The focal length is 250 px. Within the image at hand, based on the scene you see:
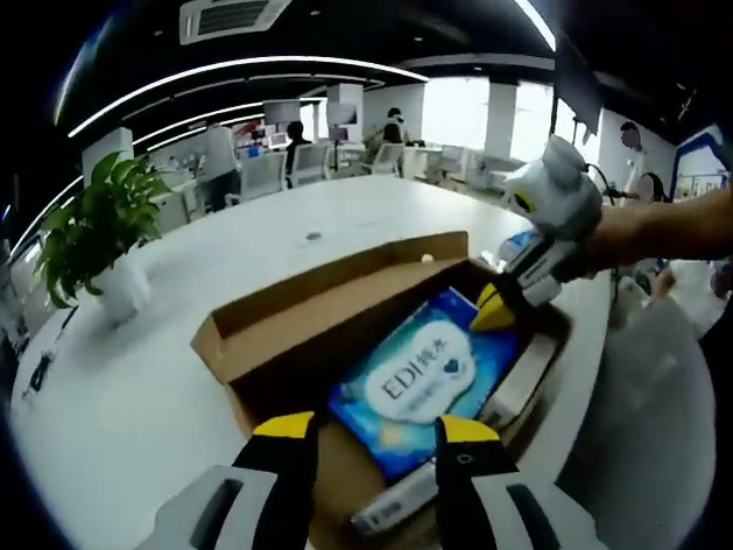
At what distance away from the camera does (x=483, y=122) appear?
3.616 metres

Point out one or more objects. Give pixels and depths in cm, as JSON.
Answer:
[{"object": "white carton", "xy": [522, 381], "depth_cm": 16.3}, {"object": "blue wipes pack", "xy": [423, 381], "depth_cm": 19.6}, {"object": "open shoe box", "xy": [342, 335], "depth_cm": 20.4}]

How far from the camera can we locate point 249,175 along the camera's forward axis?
1.840m

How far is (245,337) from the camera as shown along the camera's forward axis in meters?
0.246

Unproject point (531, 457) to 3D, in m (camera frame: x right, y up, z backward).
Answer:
(0.162, -0.174, -0.150)

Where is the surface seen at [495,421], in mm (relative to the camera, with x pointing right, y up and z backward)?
(106, -118, -156)

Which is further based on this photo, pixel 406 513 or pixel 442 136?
pixel 442 136

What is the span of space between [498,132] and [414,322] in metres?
4.832

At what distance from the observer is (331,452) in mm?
176

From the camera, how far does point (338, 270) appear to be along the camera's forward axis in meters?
0.368

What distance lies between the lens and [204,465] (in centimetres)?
15.0

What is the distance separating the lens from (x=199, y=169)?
2009mm

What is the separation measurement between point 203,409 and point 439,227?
0.621 meters

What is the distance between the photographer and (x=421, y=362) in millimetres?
208

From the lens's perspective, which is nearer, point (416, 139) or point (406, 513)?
point (406, 513)

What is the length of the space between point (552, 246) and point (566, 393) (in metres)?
0.192

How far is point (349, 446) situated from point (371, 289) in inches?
6.69

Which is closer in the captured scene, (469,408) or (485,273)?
(469,408)
